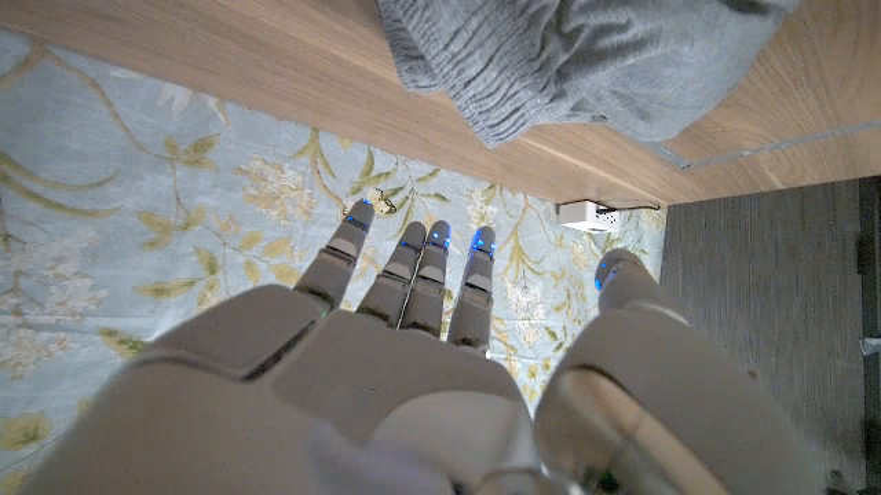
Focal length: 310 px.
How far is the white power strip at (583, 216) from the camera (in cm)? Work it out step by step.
Real span ≈ 14.2 cm
Edges: (558, 216), (618, 216)
Span in pixels = 618 - 558 = 60 px
Depth = focal length · real span / span in pixels = 310 · 14.2 / 60 = 73.4 cm
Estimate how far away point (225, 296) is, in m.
0.370
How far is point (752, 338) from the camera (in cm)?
139.8
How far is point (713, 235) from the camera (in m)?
1.521
